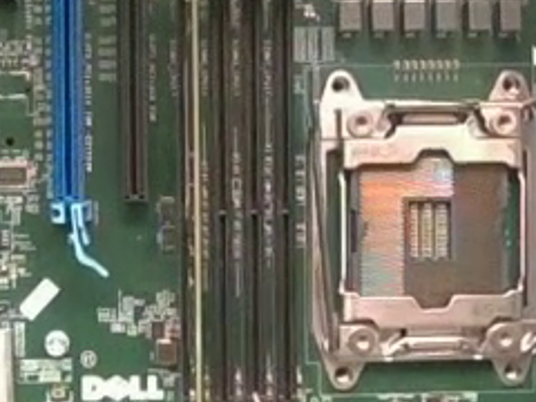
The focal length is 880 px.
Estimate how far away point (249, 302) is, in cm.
28.3
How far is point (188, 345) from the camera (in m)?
0.284
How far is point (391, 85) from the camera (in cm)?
28.5
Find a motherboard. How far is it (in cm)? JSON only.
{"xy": [217, 175], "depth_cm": 28.3}
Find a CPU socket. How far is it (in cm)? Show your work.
Position in the image: (427, 215)
Edges: (424, 101), (431, 360)
Apparent size = √((431 - 424)² + (360 - 101)²) = 259 px
Real size ≈ 8.3 cm
Depth = focal length × real size / apparent size = 880 × 8.3 / 259 = 28.2 cm
